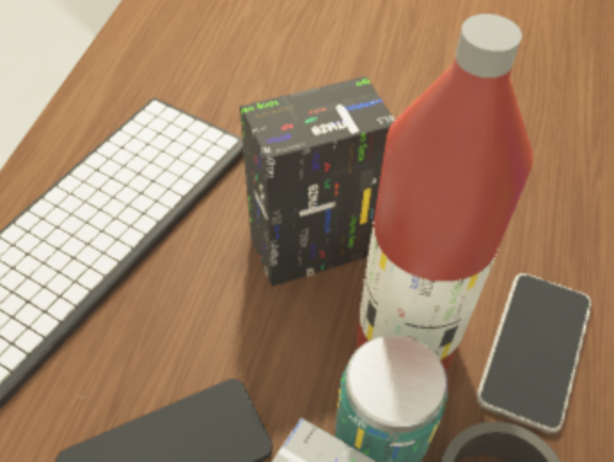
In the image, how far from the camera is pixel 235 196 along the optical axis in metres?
0.694

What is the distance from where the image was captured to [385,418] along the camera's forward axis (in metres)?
0.418

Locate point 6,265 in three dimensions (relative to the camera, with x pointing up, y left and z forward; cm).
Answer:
(-3.2, 27.4, 61.7)

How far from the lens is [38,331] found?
570mm

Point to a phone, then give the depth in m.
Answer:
(160, 459), 0.508 m

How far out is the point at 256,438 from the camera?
52.1 centimetres

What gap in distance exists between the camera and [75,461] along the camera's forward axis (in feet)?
1.662

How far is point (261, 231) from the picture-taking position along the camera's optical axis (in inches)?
23.37

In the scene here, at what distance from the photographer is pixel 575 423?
54.1 centimetres

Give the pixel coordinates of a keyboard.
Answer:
(68, 251)

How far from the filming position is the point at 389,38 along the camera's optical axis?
86.6 centimetres
